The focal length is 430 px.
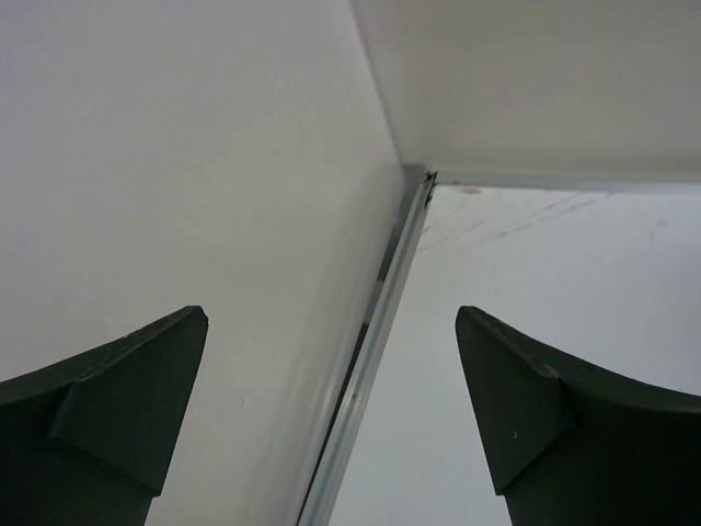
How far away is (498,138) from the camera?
615 millimetres

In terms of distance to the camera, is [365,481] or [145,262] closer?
[145,262]

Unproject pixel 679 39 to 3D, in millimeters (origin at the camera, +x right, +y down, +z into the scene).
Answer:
(325, -228, 424)

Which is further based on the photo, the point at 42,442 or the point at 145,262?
the point at 145,262

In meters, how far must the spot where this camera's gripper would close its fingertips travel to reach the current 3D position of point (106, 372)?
0.077

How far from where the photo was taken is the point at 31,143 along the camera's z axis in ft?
0.735

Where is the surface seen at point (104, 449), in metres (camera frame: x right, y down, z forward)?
(-0.050, 0.037, 0.086)

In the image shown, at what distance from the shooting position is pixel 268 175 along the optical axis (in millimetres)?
415

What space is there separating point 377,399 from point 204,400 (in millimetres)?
237

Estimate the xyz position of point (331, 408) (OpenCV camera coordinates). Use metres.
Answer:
(-0.031, 0.193, 0.596)

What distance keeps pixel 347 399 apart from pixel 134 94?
1.484ft

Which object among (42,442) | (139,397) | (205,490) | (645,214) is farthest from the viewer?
(645,214)

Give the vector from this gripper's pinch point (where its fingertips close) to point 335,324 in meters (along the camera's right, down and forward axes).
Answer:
(-0.019, 0.061, 0.449)

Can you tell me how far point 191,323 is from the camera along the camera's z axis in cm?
13.4

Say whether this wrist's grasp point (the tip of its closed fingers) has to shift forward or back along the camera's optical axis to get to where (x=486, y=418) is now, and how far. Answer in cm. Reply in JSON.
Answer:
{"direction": "back", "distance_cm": 3.1}

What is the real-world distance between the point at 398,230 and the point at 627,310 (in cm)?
34.5

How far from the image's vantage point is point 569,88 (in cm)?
50.8

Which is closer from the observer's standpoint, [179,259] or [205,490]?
[179,259]

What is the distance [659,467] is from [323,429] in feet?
1.861

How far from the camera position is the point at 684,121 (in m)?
0.494

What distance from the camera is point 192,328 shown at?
13.5 cm

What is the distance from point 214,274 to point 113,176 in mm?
119

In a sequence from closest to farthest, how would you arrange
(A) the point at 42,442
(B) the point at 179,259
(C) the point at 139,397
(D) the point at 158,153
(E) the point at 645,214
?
(A) the point at 42,442
(C) the point at 139,397
(D) the point at 158,153
(B) the point at 179,259
(E) the point at 645,214

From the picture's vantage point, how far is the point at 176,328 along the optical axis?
12.2cm

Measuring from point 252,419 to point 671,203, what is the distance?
0.579 m

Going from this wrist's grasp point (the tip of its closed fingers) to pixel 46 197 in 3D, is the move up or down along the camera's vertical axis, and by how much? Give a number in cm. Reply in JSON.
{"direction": "up", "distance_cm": 5.6}

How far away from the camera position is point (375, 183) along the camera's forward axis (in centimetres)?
65.6
